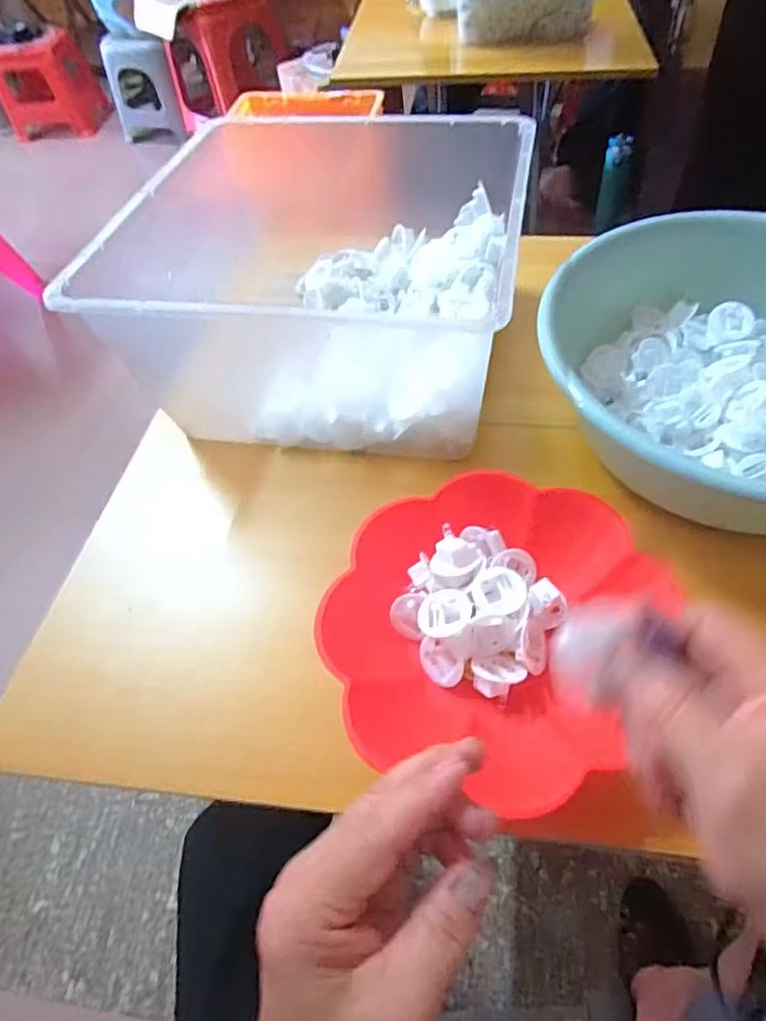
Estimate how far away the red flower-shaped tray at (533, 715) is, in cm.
35.2
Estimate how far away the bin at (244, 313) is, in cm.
49.4
